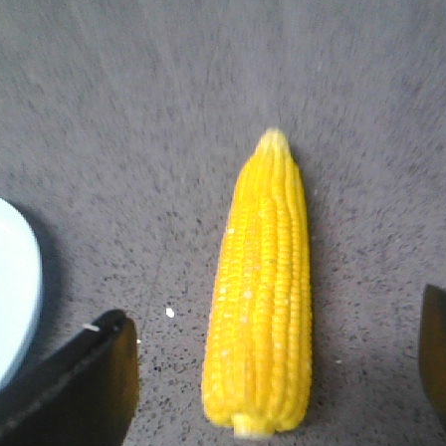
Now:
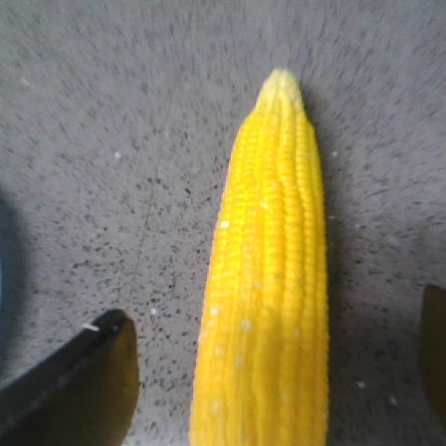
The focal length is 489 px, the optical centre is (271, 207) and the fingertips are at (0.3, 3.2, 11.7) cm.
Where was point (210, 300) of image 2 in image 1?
[220, 283]
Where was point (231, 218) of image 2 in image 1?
[236, 226]
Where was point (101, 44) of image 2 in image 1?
[131, 117]
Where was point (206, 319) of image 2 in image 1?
[216, 297]
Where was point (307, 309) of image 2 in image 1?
[294, 287]
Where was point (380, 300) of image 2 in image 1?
[353, 297]
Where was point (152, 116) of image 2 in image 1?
[171, 168]
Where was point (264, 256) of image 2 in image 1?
[261, 248]
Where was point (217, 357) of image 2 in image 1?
[225, 320]
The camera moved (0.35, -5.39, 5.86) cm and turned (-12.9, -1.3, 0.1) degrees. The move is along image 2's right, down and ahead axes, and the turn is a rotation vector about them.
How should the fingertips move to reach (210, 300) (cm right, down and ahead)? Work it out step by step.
Same point in image 1: (220, 283)
Lens distortion: small
Corrected for the turn = (220, 283) rotated by (12.9, 1.3, -0.1) degrees = (232, 172)
Parallax in y = 172 − 300 = -128 px
Pixels from centre = 172 − 207 = -35 px
Depth = (focal length × move down − pixels from centre × move ahead) / parallax = (489 × (-5.39) − (-35) × 5.86) / (-128) = (-2635.71 − (-205.1)) / (-128) = -2430.61 / (-128) = 19.0 cm
Right of the camera = (x − centre x) × depth / focal length = (210 − 271) × 19.0 / 489 = -2.4 cm
Down from the camera = (y − centre y) × depth / focal length = (300 − 207) × 19.0 / 489 = 3.6 cm
Offset = (right, down, depth) − fingertips = (-2.4, 3.6, 19.0) − (0.3, 3.2, 11.7) = (-2.7, 0.4, 7.3) cm
If I closed now, would that point be between the fingertips? no
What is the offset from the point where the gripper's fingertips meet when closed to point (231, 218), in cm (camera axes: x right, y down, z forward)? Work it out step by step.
Same point in image 1: (236, 226)
Lens distortion: small
Corrected for the turn = (236, 226) rotated by (12.9, 1.3, -0.1) degrees = (247, 115)
Parallax in y = 115 − 218 = -103 px
Pixels from centre = 115 − 207 = -92 px
Depth = (focal length × move down − pixels from centre × move ahead) / parallax = (489 × (-5.39) − (-92) × 5.86) / (-103) = (-2635.71 − (-539.12)) / (-103) = -2096.59 / (-103) = 20.4 cm
Right of the camera = (x − centre x) × depth / focal length = (231 − 271) × 20.4 / 489 = -1.7 cm
Down from the camera = (y − centre y) × depth / focal length = (218 − 207) × 20.4 / 489 = 0.5 cm
Offset = (right, down, depth) − fingertips = (-1.7, 0.5, 20.4) − (0.3, 3.2, 11.7) = (-2.0, -2.7, 8.7) cm
If I closed now, would that point be between the fingertips? no
